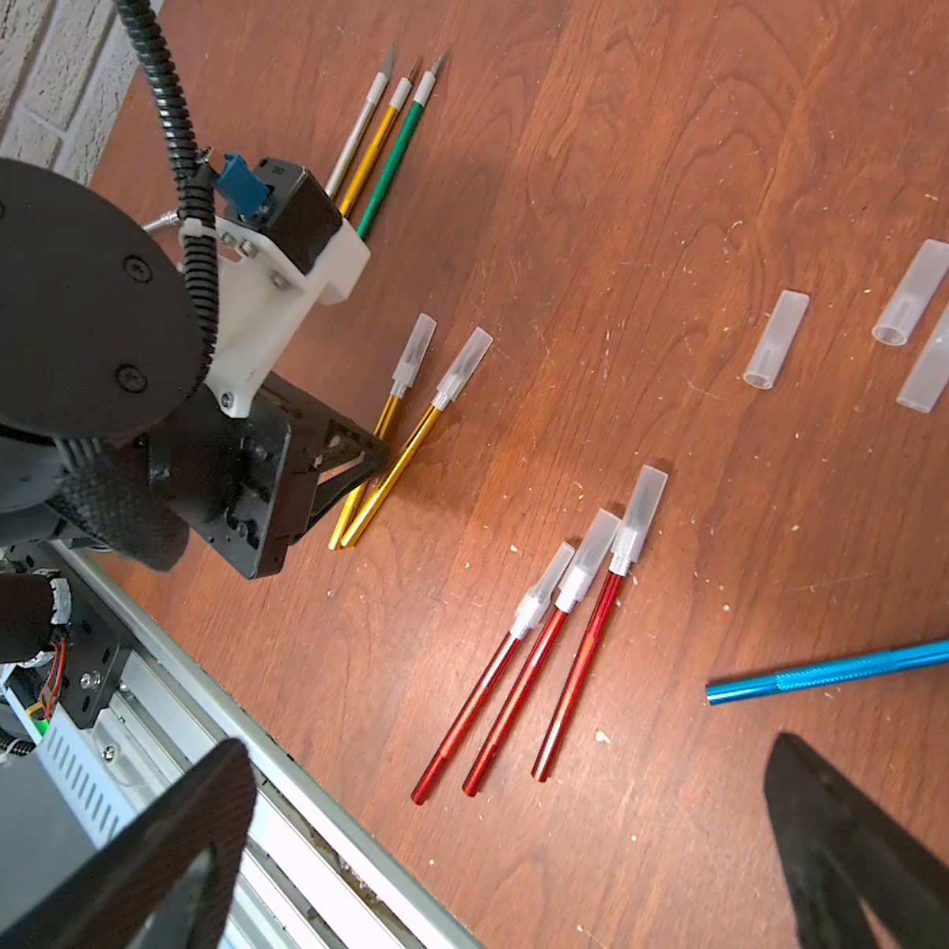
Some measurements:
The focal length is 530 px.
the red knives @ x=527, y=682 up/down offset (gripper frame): Down by 10.7 cm
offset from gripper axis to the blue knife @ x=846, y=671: Right by 12.2 cm / down by 6.3 cm
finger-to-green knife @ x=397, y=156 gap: 35.7 cm
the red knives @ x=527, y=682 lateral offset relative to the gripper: Right by 0.6 cm
